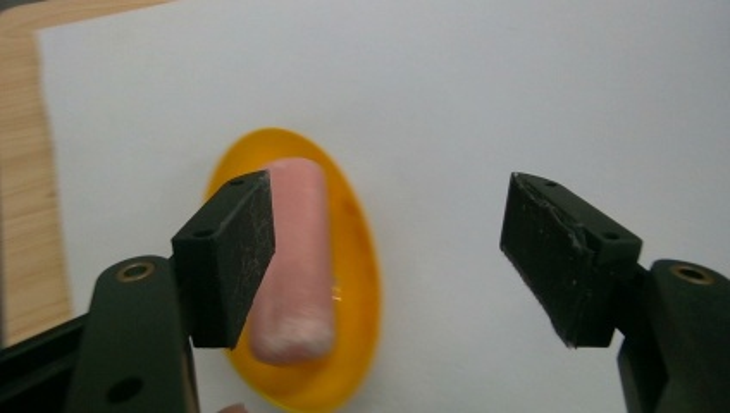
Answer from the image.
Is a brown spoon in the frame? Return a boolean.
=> false
